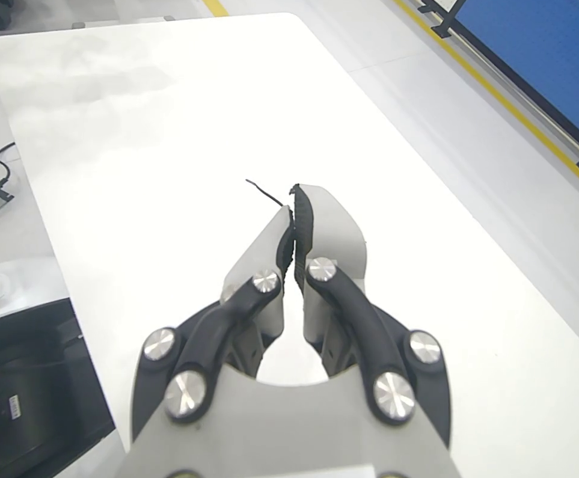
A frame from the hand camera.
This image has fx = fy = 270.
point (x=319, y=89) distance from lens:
478 millimeters
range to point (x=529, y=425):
363 millimeters
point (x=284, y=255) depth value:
107 millimeters
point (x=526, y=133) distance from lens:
1376 millimeters
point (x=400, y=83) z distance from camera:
1375 millimeters
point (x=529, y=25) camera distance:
1193 millimeters
